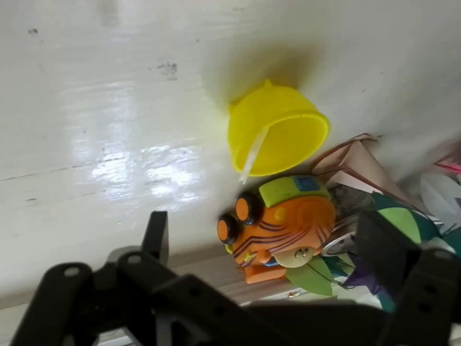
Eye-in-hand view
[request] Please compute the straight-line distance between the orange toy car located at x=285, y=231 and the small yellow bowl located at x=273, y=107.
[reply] 14.8 centimetres
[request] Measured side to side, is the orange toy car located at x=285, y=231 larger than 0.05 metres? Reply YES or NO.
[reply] YES
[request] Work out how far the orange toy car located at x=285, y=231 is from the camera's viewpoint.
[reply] 29.9 centimetres
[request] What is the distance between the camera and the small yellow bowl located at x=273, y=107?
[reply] 18.2 centimetres
